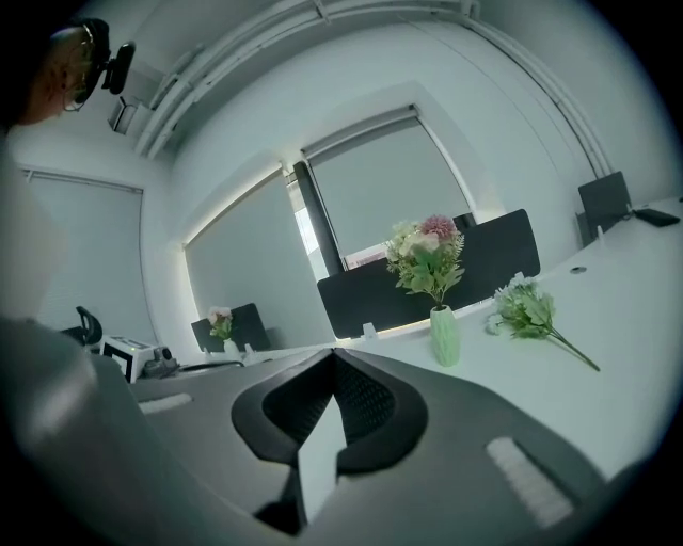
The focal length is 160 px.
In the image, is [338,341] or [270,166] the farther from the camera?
[270,166]

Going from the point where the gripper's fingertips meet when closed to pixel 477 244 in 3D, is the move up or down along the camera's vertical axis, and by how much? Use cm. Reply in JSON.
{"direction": "up", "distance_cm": 12.9}

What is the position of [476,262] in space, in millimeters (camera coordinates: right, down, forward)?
(420, -20, 408)

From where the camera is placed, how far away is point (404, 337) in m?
0.452

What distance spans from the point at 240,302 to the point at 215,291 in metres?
0.299

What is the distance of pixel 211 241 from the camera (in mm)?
1011

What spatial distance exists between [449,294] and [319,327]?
0.611 meters

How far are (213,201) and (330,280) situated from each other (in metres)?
0.995

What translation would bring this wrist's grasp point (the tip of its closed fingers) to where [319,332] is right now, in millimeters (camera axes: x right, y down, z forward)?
(-96, 271, 691)

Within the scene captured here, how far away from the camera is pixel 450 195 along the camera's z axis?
0.640 metres

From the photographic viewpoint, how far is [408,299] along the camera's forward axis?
1.576ft

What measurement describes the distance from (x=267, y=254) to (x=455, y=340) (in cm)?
90.0

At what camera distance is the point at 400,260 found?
0.299m

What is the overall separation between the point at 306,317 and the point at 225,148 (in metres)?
1.115

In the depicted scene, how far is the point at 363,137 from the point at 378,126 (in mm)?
101

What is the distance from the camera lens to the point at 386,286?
496 mm

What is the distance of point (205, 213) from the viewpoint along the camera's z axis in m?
0.929

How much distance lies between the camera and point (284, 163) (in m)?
0.839

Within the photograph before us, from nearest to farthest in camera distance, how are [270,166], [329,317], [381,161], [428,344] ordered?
[428,344]
[329,317]
[381,161]
[270,166]

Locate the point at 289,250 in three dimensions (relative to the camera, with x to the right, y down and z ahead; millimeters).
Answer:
(-261, -102, 819)

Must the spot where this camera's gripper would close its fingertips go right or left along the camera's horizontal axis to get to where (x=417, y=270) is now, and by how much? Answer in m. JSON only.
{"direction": "right", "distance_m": 0.151}

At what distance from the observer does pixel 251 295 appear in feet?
2.999

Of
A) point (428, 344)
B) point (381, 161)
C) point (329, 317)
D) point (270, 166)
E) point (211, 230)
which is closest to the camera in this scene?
point (428, 344)

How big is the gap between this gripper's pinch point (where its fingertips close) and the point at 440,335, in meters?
0.262

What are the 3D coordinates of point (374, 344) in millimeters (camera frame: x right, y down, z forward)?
(110, 241, 480)

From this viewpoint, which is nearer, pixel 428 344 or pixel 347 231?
pixel 428 344

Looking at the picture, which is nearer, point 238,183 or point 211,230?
point 238,183
